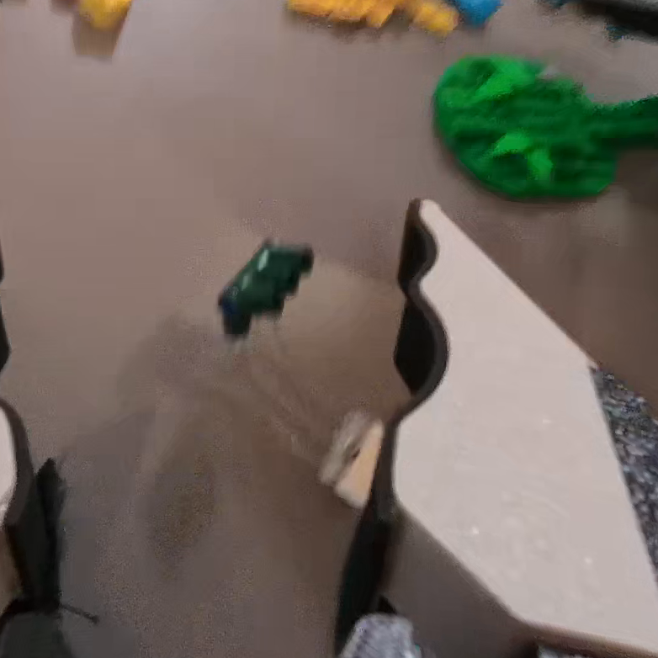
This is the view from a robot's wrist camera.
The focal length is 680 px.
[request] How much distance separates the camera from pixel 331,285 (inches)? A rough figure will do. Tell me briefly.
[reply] Pixel 331,285 appears at a camera distance of 9 inches.
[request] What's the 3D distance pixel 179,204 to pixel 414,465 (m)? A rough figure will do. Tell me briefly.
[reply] A straight line from pixel 179,204 to pixel 414,465 would be 0.15 metres long.
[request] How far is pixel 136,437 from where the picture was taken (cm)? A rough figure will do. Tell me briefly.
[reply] The distance between the lens and pixel 136,437 is 18 centimetres.
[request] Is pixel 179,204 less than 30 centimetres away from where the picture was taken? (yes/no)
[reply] Yes.
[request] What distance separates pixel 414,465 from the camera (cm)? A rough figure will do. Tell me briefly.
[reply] Pixel 414,465 has a depth from the camera of 8 centimetres.
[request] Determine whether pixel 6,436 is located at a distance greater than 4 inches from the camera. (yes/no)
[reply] No.
